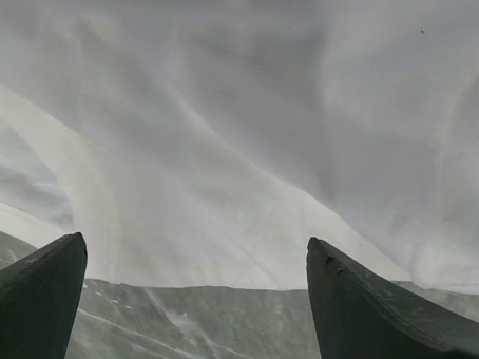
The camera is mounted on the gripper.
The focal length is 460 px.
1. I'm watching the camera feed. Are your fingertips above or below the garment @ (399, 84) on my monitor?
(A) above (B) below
B
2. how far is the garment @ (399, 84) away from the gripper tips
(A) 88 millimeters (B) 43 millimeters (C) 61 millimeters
A
